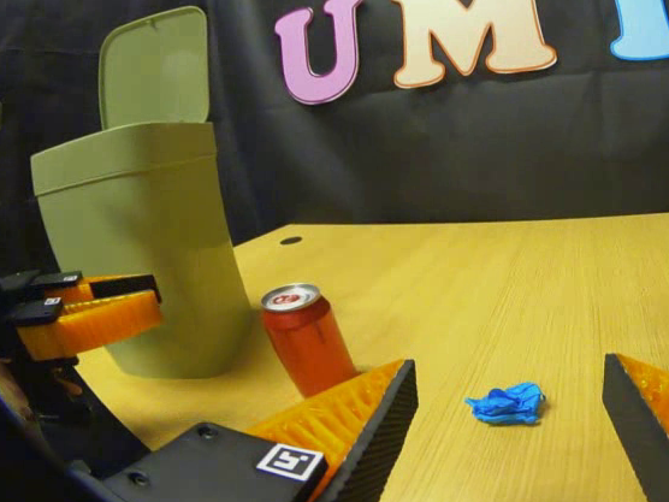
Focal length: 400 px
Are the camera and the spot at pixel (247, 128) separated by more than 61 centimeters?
yes

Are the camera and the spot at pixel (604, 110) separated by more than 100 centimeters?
no

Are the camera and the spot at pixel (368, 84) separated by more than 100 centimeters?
no

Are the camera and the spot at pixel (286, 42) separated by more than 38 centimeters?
yes

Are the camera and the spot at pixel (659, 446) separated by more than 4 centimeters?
yes

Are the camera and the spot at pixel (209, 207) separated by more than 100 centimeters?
no

